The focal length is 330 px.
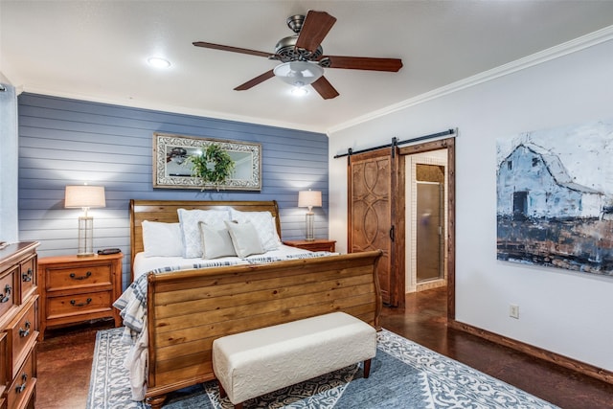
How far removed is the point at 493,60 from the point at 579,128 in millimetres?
918

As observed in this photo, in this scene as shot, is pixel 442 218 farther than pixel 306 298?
Yes

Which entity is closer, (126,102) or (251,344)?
(251,344)

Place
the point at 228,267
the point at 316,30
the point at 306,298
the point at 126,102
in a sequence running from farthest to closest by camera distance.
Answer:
the point at 126,102, the point at 306,298, the point at 228,267, the point at 316,30

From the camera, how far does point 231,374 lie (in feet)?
6.18

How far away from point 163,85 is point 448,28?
111 inches

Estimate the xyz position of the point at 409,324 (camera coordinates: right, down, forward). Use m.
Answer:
(1.15, 1.33, 3.64)

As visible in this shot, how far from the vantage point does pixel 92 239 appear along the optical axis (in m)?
3.76

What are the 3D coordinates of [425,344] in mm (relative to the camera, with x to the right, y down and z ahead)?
(1130, 1325, 3098)

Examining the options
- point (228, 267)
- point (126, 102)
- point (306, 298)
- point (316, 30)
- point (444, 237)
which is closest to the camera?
point (316, 30)

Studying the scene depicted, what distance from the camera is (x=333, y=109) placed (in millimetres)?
4410

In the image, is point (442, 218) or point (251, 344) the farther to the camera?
point (442, 218)

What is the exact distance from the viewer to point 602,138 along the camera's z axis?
8.00ft

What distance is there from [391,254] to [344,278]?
62.1 inches

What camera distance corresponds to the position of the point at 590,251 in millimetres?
2498

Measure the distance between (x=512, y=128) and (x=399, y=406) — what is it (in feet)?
8.38

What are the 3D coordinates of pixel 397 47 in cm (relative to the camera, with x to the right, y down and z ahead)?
(75, -129, 268)

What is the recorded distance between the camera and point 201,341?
2.23m

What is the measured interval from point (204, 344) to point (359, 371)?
122cm

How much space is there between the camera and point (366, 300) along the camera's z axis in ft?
9.94

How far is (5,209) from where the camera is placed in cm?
296

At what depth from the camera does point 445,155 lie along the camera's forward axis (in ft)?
17.3

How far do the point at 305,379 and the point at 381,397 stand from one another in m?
0.56
